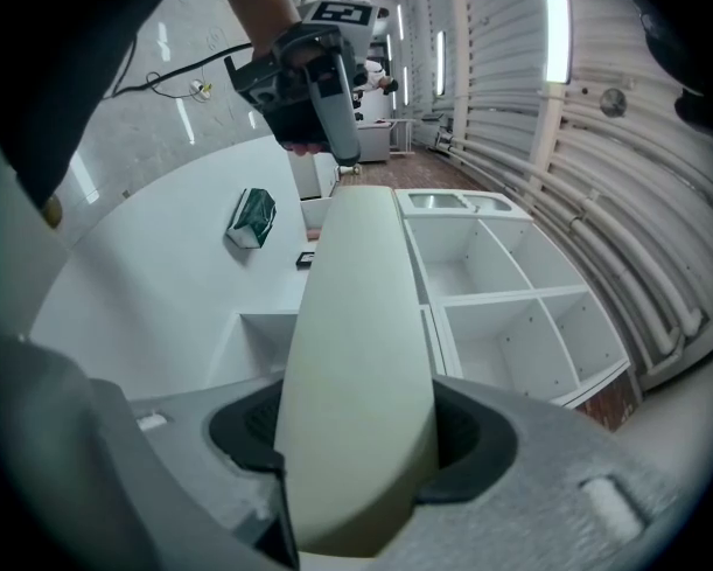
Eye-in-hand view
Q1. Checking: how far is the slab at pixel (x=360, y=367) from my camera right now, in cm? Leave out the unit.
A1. 8.0

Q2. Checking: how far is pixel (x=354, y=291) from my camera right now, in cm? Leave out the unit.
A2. 10.5

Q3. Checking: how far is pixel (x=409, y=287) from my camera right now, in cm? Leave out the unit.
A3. 10.4

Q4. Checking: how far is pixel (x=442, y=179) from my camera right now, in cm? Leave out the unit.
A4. 200.3

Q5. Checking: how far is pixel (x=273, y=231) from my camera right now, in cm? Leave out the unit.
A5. 67.8

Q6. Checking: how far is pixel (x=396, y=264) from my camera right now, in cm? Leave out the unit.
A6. 11.2

